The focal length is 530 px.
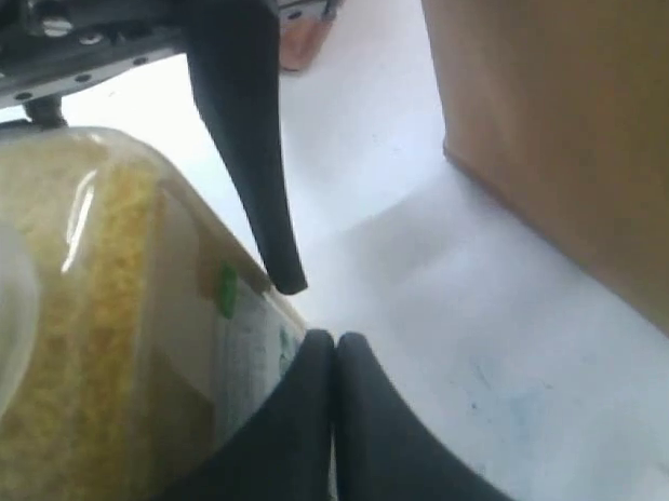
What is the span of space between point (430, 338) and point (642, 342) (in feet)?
0.215

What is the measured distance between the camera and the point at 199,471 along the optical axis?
0.067 m

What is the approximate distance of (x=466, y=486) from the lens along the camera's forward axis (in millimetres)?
66

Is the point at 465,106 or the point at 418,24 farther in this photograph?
the point at 418,24

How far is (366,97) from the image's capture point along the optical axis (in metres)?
0.246

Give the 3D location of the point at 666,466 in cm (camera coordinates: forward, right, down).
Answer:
(15.3, 9.3, 6.1)

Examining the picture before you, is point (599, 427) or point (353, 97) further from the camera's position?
point (353, 97)

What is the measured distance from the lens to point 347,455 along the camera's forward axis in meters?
0.079

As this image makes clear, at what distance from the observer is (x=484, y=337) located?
0.184 metres

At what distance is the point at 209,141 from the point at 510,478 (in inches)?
7.73

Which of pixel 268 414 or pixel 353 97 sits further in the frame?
pixel 353 97

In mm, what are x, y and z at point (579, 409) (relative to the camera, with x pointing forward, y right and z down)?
(166, 75, 49)

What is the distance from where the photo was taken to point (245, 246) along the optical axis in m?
0.231

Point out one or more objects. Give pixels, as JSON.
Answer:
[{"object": "yellow white-capped bottle", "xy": [101, 317]}, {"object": "brown paper bag", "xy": [564, 133]}]

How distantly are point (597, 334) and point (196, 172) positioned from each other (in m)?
0.185

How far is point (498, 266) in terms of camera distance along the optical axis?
192mm

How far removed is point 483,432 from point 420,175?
0.101 meters

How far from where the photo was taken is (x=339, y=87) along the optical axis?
0.254 meters
